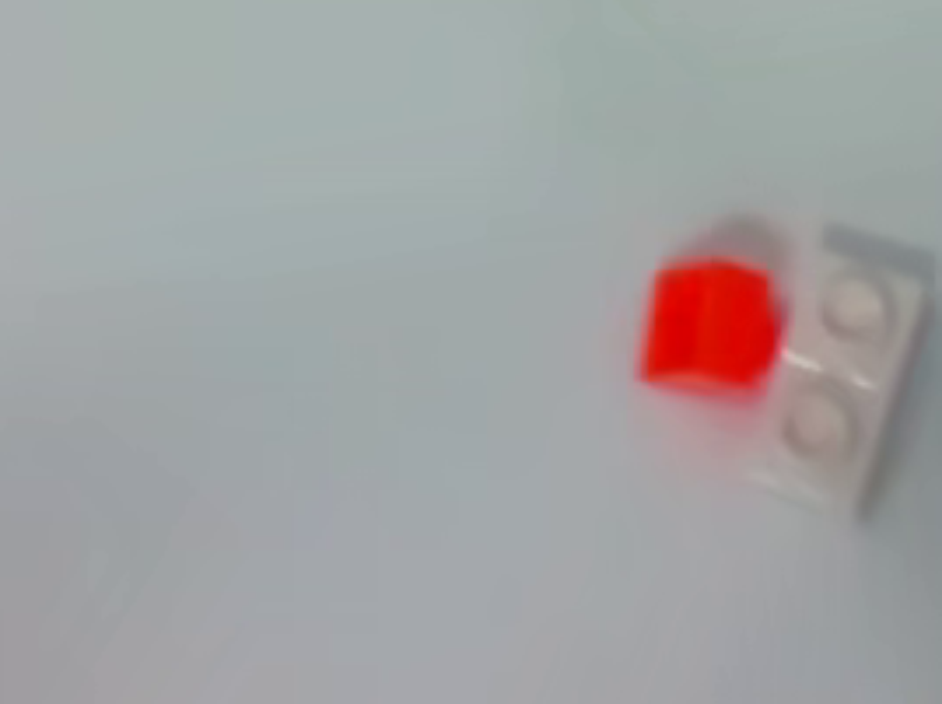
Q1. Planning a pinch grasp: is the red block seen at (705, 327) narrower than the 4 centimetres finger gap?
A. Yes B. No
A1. A

